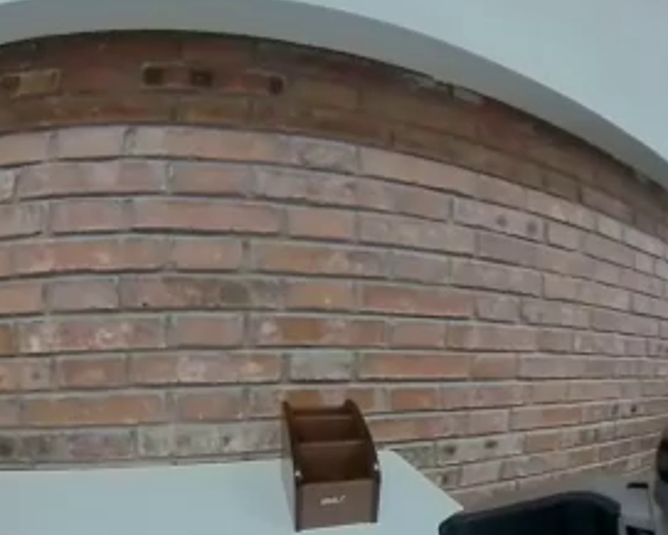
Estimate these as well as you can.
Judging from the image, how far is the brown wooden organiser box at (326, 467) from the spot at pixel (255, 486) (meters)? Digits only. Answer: 0.135
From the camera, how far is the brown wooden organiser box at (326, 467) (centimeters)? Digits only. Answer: 38.9
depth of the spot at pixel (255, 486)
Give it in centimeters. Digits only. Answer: 44.3
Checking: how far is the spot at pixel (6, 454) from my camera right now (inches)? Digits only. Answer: 16.6
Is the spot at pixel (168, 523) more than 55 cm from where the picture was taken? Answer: No
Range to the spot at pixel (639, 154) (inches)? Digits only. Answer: 30.0
